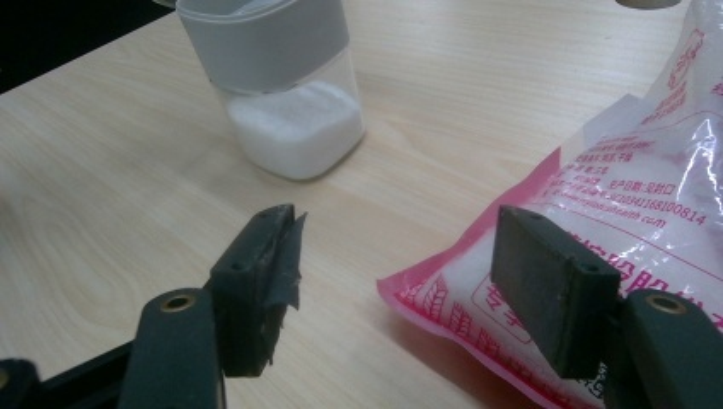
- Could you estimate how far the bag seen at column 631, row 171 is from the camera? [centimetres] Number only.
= 12.1
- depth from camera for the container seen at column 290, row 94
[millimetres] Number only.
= 195
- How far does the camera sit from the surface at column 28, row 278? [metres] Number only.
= 0.221
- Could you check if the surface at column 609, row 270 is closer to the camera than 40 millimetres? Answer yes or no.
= No.
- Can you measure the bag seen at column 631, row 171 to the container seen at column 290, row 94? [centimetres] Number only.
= 15.4
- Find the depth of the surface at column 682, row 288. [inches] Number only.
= 3.8
